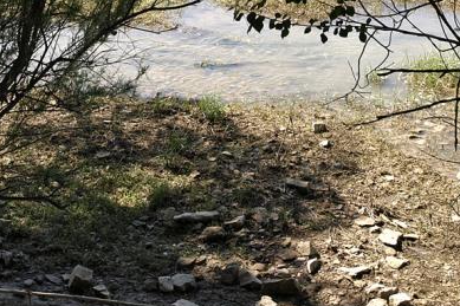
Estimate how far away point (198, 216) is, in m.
7.062
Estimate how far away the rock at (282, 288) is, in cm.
621.1
